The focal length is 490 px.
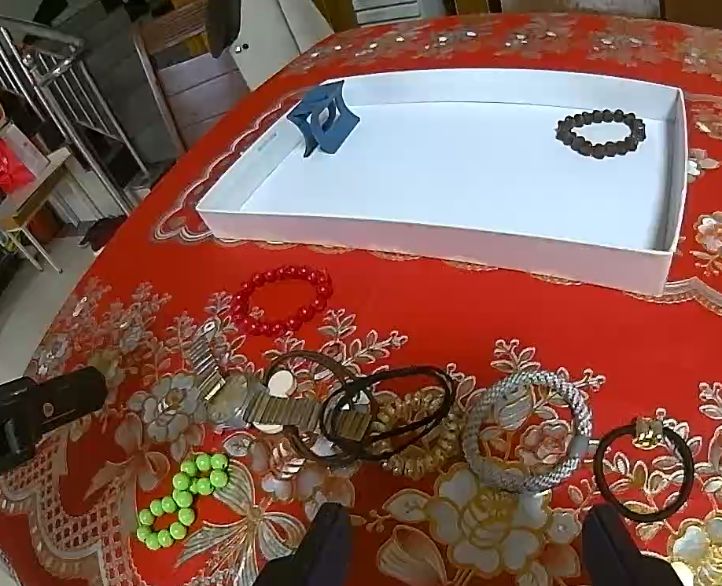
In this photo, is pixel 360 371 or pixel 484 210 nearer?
pixel 360 371

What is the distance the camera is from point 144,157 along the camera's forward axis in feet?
7.481

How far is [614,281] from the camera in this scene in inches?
8.98

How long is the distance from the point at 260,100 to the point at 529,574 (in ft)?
2.016

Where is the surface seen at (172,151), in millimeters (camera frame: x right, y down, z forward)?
(-1017, -782, 2386)

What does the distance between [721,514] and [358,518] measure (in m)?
0.160

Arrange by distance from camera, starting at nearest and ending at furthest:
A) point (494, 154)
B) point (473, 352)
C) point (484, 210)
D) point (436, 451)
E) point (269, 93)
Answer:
point (436, 451), point (473, 352), point (484, 210), point (494, 154), point (269, 93)

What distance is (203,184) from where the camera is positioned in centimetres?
48.1

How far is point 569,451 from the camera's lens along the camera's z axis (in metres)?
0.184

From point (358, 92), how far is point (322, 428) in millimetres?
357

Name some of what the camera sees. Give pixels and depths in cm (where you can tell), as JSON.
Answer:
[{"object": "blue hair clip", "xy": [323, 119], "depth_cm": 42.7}, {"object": "dark bead bracelet", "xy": [601, 133]}, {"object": "white tray", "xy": [424, 236], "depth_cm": 27.3}, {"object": "silver bangle", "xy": [526, 440]}, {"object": "green bead bracelet", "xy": [182, 499]}, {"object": "metal watch", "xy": [235, 397], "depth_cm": 25.4}]

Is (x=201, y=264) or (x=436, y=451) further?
(x=201, y=264)

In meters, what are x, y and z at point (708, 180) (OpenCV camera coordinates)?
(0.232, -0.092, 0.269)

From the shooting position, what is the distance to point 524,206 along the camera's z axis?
0.295 metres

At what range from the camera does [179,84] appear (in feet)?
3.506

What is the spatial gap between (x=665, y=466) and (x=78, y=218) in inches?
128.25

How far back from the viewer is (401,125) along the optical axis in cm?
41.7

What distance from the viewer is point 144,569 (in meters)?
0.217
